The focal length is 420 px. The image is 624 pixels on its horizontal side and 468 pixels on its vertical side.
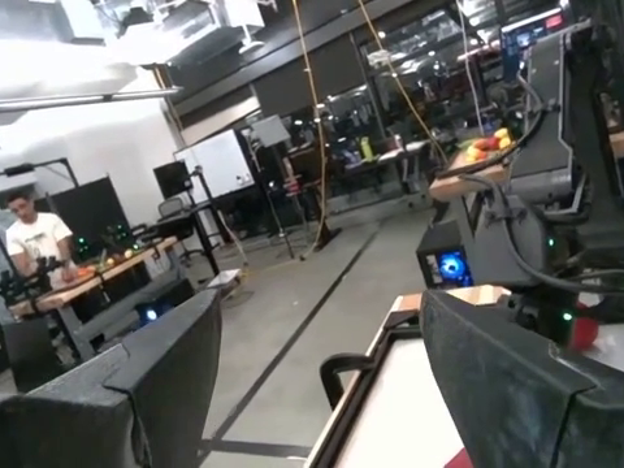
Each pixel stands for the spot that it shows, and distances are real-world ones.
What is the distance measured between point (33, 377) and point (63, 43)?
9.129 ft

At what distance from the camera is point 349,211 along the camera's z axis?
5.042 metres

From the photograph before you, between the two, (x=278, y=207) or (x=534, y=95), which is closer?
(x=534, y=95)

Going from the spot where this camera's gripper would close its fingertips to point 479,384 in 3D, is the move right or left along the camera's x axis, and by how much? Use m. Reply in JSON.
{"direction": "right", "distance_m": 0.030}

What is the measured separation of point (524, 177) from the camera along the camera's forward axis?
0.465 m

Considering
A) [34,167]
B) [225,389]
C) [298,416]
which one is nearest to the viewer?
[298,416]

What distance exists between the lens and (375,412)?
624 mm

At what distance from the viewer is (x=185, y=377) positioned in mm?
77

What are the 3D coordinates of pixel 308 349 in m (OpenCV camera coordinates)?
(-0.025, 0.701, 2.561)

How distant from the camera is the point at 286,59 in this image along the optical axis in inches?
186.07

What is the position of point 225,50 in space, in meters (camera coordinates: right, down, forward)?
(-1.028, -2.172, 4.915)

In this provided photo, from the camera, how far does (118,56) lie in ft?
13.919

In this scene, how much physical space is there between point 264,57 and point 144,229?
2483 mm

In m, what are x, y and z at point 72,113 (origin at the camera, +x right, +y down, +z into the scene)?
(-2.598, -1.302, 4.367)

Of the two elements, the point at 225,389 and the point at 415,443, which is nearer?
the point at 415,443

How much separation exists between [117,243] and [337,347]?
83.92 inches

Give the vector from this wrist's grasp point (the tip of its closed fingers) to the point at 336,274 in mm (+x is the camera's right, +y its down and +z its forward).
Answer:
(195, 332, 3524)

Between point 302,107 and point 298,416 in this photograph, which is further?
point 302,107

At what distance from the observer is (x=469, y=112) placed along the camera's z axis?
163.93 inches

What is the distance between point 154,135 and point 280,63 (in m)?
1.761

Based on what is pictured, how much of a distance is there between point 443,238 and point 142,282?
8.079ft

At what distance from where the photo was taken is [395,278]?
311.8cm

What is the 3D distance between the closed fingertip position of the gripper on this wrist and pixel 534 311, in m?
0.384

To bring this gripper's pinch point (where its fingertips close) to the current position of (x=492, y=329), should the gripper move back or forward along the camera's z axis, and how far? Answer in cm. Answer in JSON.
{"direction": "back", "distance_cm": 2.6}

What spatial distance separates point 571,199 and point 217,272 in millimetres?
4126

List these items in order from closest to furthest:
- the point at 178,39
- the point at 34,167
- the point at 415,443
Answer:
the point at 415,443, the point at 34,167, the point at 178,39

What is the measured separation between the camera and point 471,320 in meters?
0.088
